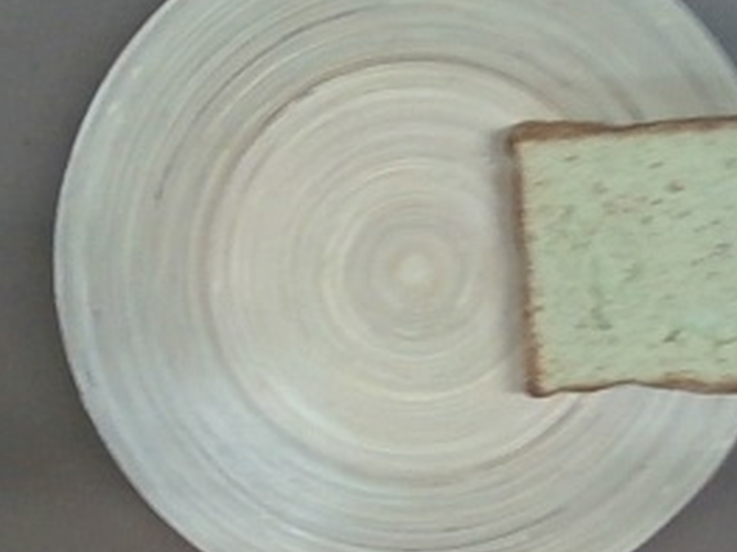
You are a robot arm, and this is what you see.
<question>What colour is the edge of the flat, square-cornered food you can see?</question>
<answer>Its edge is brown.</answer>
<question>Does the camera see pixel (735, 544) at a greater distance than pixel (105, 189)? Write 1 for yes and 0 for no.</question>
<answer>1</answer>
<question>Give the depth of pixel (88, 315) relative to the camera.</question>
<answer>45.3 centimeters</answer>
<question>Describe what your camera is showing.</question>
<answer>A slice of bread with a brown crust lies on the right side of a round, pale plate with circular streaks, set on a grey-brown surface.</answer>
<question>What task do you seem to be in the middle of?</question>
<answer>Placing or picking up bread on a plate.</answer>
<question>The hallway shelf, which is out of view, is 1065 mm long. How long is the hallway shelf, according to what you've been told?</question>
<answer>1065 mm</answer>
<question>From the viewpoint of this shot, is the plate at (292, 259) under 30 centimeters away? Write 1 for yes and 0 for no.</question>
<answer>0</answer>
